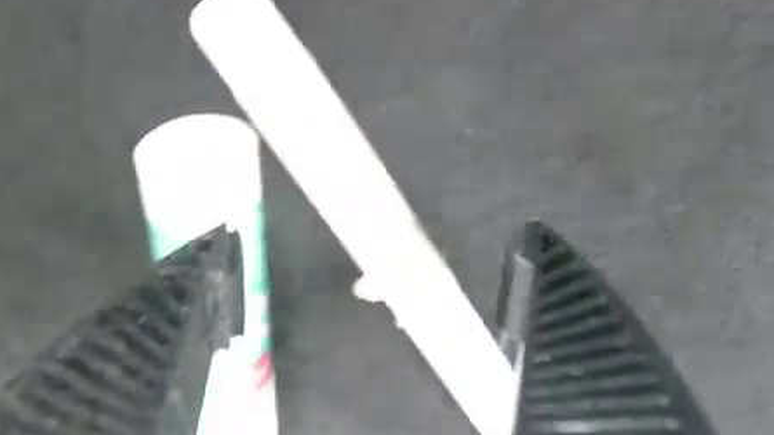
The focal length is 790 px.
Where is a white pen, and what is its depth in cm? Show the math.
Position in the image: (340, 159)
Edge pixels: (340, 240), (404, 198)
Size in pixels = sqrt((404 - 340)^2 + (240 - 198)^2) = 77 px
Real size: about 1.6 cm
Distance = focal length * real size / size in pixels = 790 * 1.6 / 77 = 16.4 cm
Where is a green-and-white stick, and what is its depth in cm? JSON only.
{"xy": [202, 185], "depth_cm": 15.4}
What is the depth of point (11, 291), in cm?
17.5
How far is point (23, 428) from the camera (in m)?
0.089
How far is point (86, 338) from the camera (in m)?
0.103
